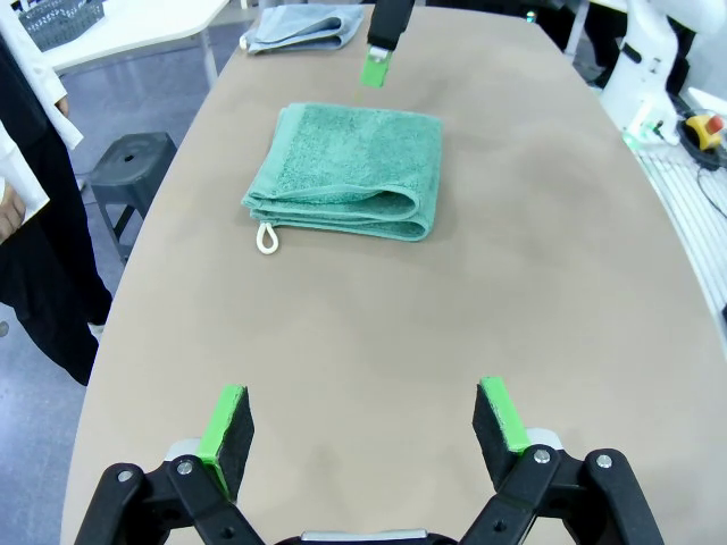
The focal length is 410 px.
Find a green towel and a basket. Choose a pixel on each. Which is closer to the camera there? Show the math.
Green towel: pixel (345, 170), depth ≈ 38.6 cm
Basket: pixel (63, 17), depth ≈ 74.2 cm
Compare the depths: 38.6 < 74.2
Closer to the camera: green towel
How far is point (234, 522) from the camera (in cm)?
7.4
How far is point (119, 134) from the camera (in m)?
1.95
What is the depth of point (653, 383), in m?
0.28
